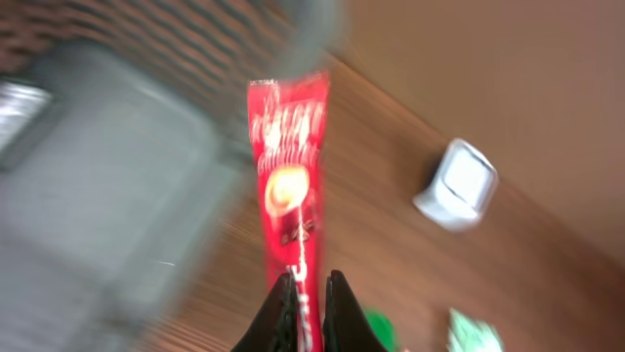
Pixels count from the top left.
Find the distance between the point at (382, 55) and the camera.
22.1 in
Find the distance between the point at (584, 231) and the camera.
27.4 in
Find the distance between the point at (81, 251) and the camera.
12.7 in
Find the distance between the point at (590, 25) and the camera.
15.5 in
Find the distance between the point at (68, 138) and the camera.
13.7 in
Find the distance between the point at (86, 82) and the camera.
14.6 in
